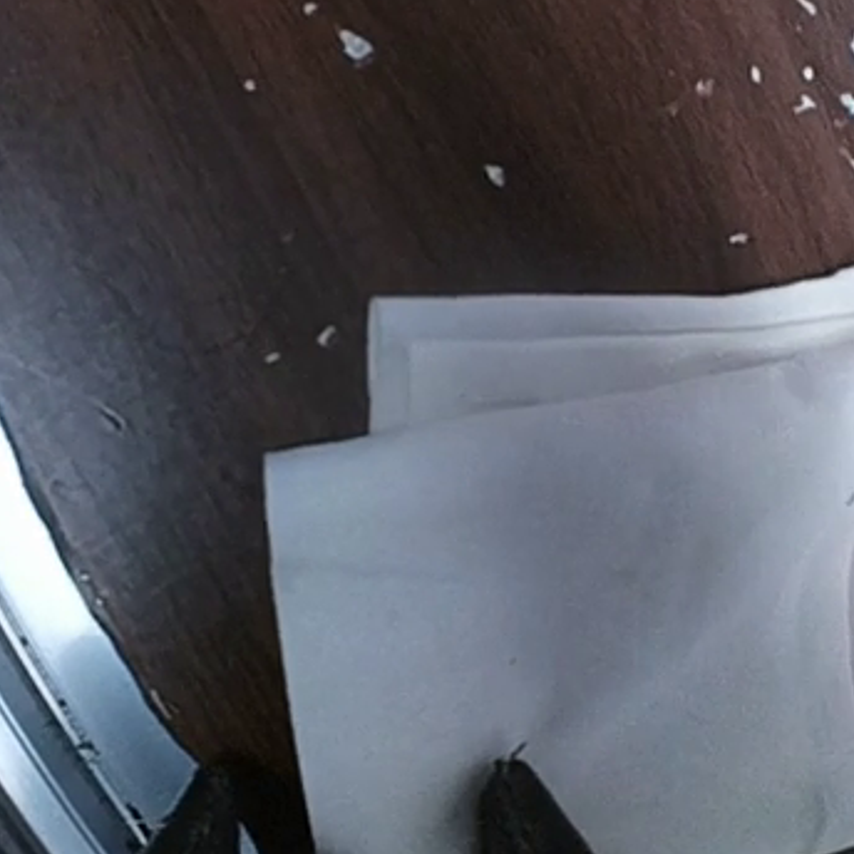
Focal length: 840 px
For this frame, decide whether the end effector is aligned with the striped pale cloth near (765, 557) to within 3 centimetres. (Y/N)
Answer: N
